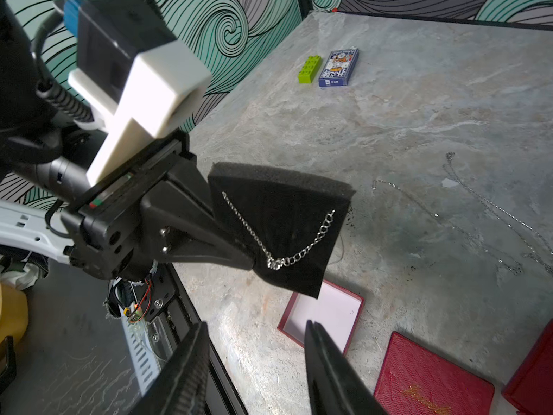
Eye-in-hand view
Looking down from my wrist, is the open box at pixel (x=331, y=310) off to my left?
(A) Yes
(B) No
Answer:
B
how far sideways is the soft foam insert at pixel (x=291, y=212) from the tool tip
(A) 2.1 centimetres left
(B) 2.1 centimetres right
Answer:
B
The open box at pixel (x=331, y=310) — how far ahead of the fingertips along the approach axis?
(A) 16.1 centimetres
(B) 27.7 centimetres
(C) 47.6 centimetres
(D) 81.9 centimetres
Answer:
A
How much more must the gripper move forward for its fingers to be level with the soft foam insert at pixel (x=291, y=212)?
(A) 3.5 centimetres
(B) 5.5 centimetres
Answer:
B
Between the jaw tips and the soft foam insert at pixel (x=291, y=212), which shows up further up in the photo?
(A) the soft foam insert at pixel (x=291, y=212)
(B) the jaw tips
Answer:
A
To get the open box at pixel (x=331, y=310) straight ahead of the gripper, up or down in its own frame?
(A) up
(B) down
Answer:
B
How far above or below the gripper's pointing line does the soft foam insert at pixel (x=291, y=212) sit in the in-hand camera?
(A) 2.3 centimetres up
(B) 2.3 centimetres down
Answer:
A
